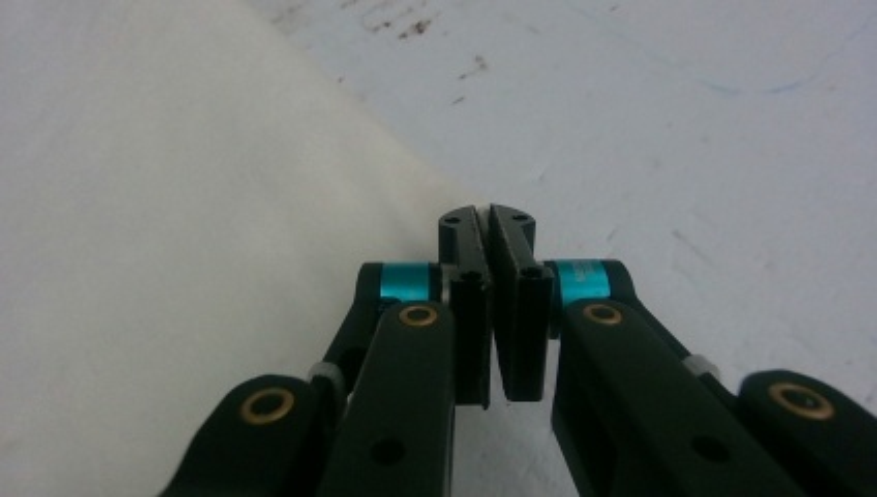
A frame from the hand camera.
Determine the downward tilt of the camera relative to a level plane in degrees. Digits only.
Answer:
60
